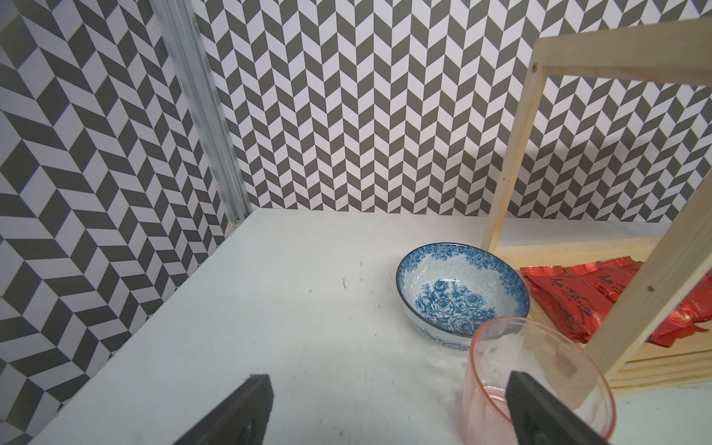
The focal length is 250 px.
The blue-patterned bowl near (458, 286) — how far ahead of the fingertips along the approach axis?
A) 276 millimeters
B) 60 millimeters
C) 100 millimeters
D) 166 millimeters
D)
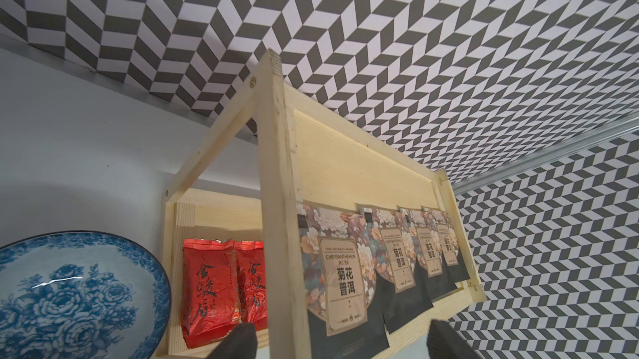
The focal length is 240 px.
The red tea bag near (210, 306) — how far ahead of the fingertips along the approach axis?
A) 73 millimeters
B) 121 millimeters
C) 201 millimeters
B)
